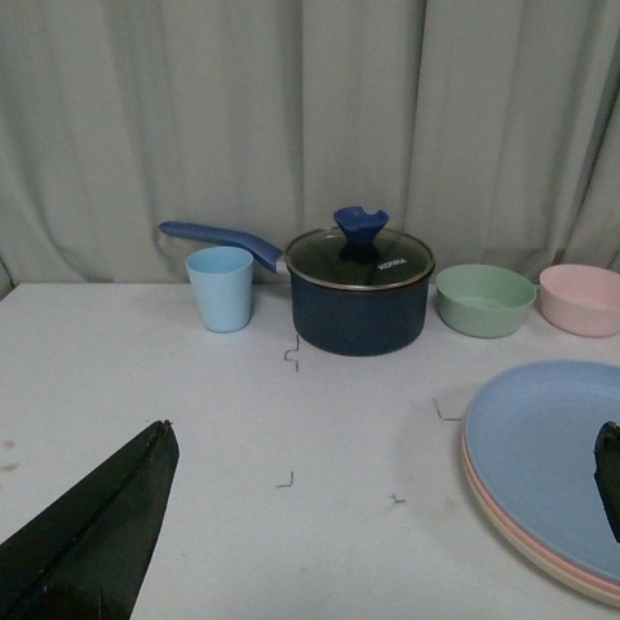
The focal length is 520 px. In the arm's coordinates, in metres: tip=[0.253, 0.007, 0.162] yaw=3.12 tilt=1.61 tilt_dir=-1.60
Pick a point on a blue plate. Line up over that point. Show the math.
Blue plate: pixel (532, 423)
Where the gripper would land: below the image
Gap right in the image ≈ 0.179 m
Gap up in the image ≈ 0.278 m
Image right, in the arm's axes = (cos(yaw), sin(yaw)) = (cos(3.12), sin(3.12)) = (-1.000, 0.022)
Image up, in the arm's axes = (-sin(yaw), cos(yaw)) = (-0.022, -1.000)
Move = gap right × image right + gap up × image up = 0.179 × (-1.000, 0.022) + 0.278 × (-0.022, -1.000) = (-0.185, -0.274) m
New position = tip + move = (0.253, 0.007) + (-0.185, -0.274) = (0.068, -0.267) m
Length of the move = √((-0.185)² + (-0.274)²) = 0.331 m
Lined up before the move (within 0.02 m)? 0.331 ≥ 0.02, so no
